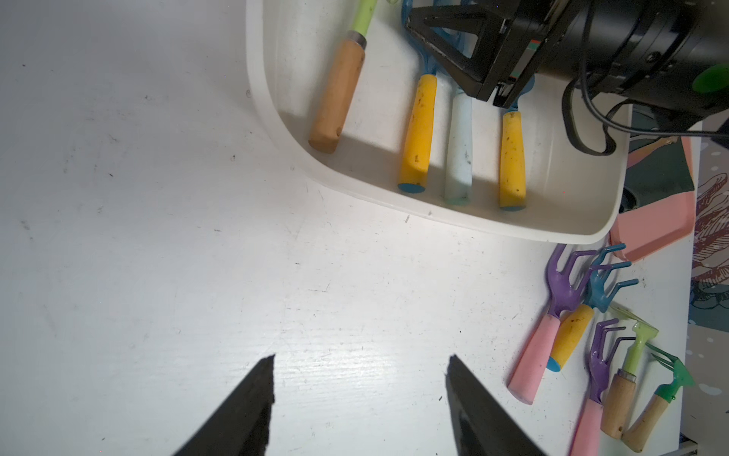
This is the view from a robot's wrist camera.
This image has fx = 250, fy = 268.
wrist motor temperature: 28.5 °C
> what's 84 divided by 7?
It's 12
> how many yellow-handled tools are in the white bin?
There are two yellow-handled tools in the bin.
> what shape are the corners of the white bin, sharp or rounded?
The white bin's corners are rounded.
> Which one's further back, the point at [640, 85] or the point at [259, 37]?
The point at [640, 85]
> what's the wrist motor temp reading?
The wrist motor temperature reads 28.5 °C.
> Quick one: depth of the point at [382, 211], in mm?
240 mm
> please estimate depth for the white counter at [158, 236]
(in mm)
175 mm
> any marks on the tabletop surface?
Yes, it has small dark scuffs and specks scattered over it.
